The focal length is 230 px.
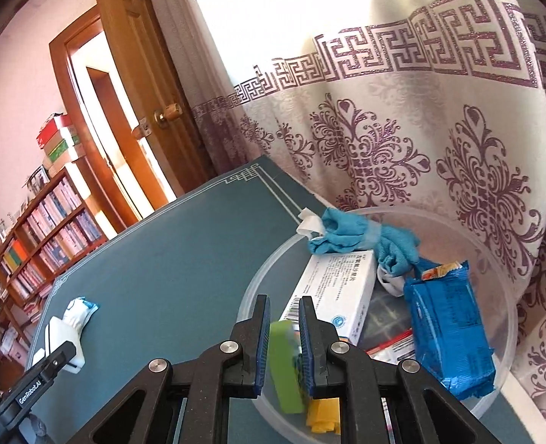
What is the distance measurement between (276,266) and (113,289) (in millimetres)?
323

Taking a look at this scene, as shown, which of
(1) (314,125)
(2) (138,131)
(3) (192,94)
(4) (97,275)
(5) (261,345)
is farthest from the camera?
(3) (192,94)

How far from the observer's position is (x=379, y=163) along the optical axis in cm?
21.7

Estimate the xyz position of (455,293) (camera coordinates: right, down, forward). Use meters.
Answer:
(0.121, 0.044, 0.114)

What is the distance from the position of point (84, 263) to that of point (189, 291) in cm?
47.2

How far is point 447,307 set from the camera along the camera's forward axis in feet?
0.36

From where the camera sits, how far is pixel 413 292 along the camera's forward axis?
13.2cm

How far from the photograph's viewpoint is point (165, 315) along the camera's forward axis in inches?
9.87

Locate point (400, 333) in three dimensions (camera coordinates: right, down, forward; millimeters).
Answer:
(97, 83, 144)

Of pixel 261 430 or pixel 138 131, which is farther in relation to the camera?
pixel 138 131

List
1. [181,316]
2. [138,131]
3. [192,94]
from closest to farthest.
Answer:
[181,316] < [138,131] < [192,94]

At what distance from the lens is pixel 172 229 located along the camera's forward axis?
425 mm

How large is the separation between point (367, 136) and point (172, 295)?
29.6cm

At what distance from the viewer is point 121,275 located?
1.185 feet

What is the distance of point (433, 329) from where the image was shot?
0.338ft

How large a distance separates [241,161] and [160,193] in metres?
1.77

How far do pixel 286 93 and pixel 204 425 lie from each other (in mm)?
335

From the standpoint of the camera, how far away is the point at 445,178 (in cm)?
17.6

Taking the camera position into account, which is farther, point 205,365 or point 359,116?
point 359,116

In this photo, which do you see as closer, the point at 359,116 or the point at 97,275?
the point at 359,116

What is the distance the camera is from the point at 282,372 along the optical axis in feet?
0.34

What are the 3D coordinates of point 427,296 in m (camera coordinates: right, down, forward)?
(0.101, 0.047, 0.123)

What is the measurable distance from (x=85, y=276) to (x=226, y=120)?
73.3cm
